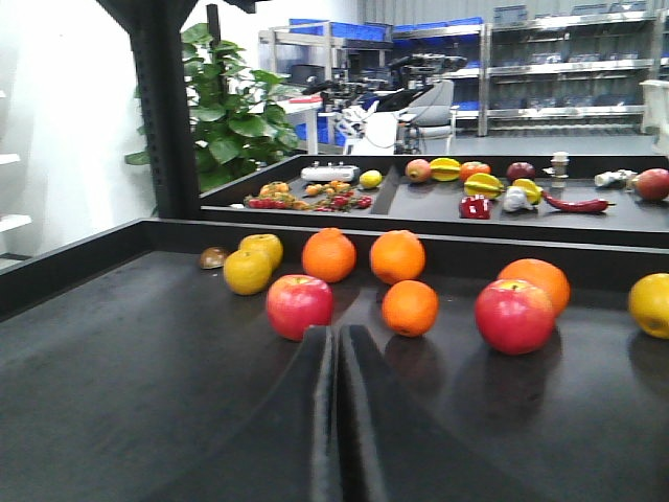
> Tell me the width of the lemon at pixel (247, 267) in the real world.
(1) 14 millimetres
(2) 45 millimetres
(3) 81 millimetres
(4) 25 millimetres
3
